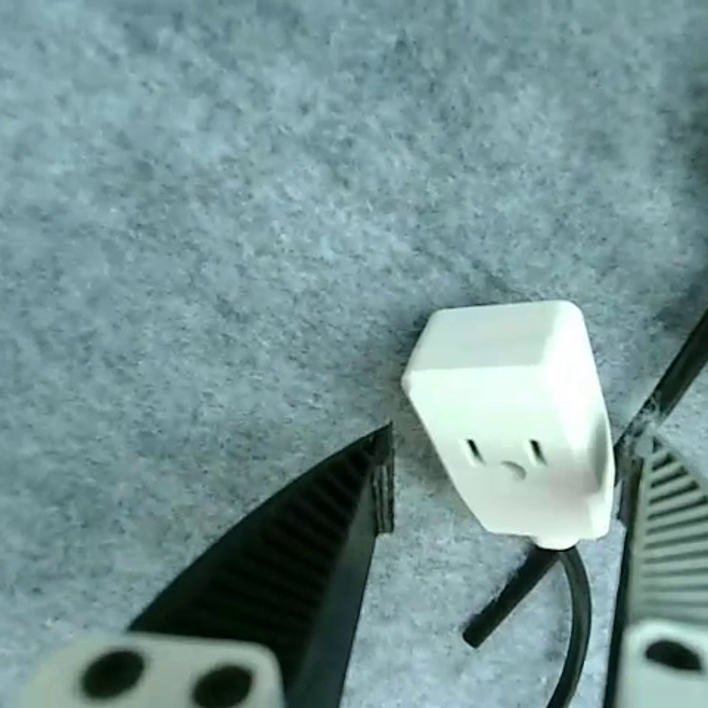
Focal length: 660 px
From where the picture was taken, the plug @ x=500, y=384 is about 10.8 cm away.
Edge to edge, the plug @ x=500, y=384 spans 3.2 cm.
